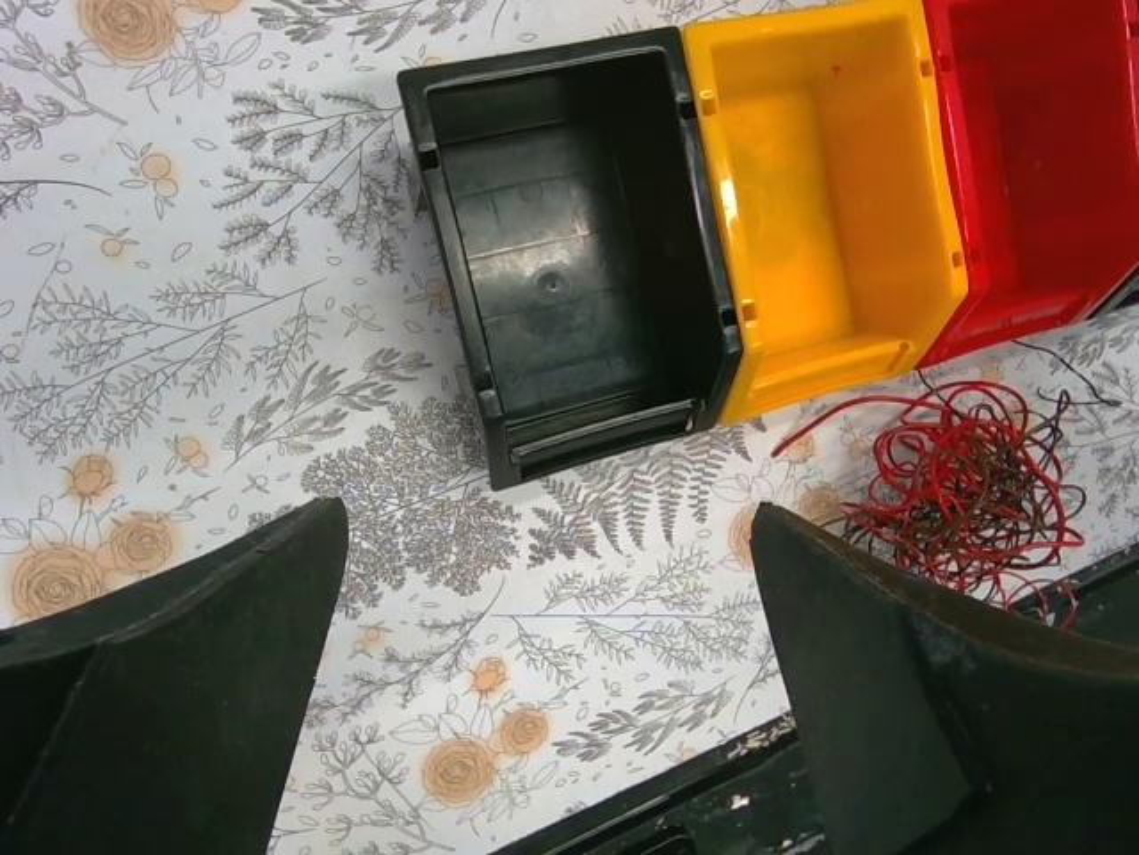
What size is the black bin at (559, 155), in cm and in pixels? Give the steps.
Physical span ≈ 18.1 cm
Edge pixels: (537, 51), (629, 448)
Apparent span = √((629 - 537)² + (448 - 51)²) = 408 px
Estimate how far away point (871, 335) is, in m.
0.384
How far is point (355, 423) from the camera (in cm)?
35.1
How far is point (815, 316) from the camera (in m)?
0.398
